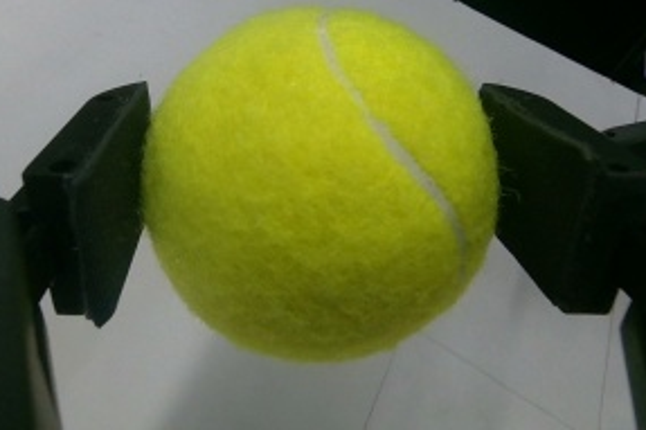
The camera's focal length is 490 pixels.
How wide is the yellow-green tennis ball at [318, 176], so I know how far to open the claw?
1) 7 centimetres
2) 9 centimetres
1
